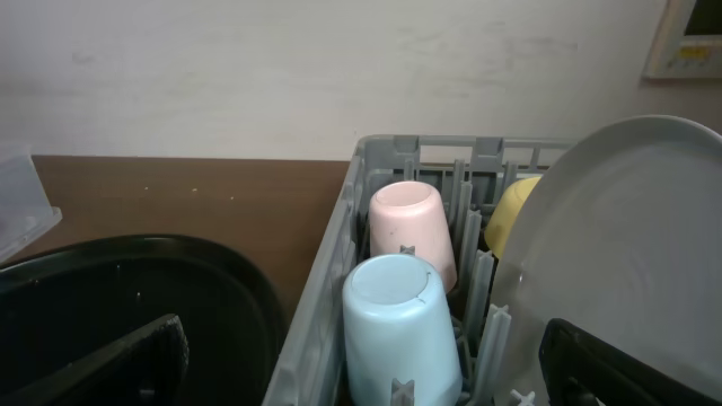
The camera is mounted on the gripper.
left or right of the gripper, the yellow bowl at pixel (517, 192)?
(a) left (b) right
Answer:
b
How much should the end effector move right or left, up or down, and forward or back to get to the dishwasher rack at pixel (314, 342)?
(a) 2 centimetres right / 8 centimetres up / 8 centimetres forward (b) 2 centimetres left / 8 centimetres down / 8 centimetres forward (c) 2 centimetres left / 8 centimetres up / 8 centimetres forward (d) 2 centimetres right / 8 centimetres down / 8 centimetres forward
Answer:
b
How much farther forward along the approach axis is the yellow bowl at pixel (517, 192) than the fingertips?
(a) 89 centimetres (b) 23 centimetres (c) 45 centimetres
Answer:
b
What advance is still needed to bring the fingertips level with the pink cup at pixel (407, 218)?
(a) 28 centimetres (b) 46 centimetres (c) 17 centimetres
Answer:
c
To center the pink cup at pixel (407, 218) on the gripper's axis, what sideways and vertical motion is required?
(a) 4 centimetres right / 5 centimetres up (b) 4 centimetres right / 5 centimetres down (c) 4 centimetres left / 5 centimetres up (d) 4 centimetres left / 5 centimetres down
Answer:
b
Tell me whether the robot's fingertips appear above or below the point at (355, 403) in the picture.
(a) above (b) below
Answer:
a
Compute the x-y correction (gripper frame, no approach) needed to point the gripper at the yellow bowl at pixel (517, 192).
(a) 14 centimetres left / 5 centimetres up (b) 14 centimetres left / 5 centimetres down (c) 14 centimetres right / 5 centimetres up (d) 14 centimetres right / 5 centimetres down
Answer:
d
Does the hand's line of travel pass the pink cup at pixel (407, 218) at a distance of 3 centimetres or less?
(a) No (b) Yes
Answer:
a
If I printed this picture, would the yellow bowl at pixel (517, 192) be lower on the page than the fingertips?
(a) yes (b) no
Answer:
b
